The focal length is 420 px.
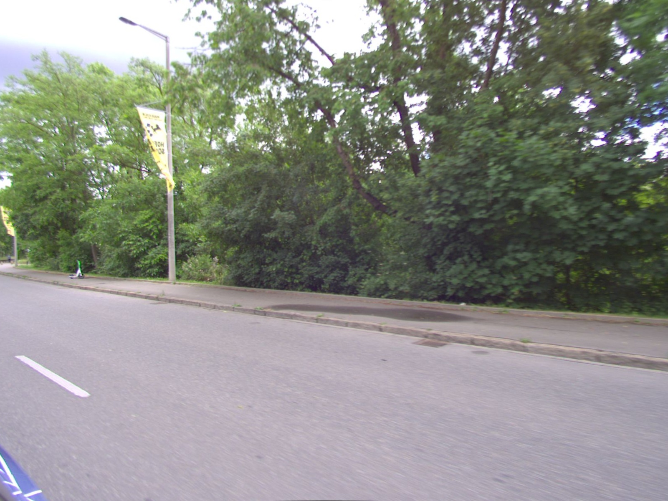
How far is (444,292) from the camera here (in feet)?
35.0

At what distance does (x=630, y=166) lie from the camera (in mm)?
7458

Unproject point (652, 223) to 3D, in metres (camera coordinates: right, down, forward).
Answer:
(5.75, -0.47, 7.58)

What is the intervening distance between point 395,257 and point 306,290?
389 cm

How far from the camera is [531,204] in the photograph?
304 inches

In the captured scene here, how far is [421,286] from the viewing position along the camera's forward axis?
1120 centimetres

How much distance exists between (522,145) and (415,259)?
5.44 m

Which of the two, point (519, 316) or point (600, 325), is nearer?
point (600, 325)

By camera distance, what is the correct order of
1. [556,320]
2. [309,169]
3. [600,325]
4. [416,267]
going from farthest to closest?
[309,169]
[416,267]
[556,320]
[600,325]

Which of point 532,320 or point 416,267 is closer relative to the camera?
point 532,320

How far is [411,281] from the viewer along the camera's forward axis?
1150 centimetres

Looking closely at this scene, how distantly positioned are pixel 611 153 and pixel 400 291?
18.4ft

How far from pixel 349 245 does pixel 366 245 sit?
54 centimetres

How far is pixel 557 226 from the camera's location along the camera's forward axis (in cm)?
825

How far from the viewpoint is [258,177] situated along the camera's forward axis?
14.2 m

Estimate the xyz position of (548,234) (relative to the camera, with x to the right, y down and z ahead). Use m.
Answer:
(4.29, -0.31, 8.38)

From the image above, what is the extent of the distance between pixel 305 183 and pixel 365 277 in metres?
4.03

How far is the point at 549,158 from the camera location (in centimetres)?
730

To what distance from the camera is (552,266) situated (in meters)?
8.68

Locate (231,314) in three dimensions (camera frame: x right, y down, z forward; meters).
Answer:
(-2.54, 1.54, 10.31)

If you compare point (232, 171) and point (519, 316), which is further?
point (232, 171)

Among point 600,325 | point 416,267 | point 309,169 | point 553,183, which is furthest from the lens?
point 309,169

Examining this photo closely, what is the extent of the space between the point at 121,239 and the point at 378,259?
1682cm
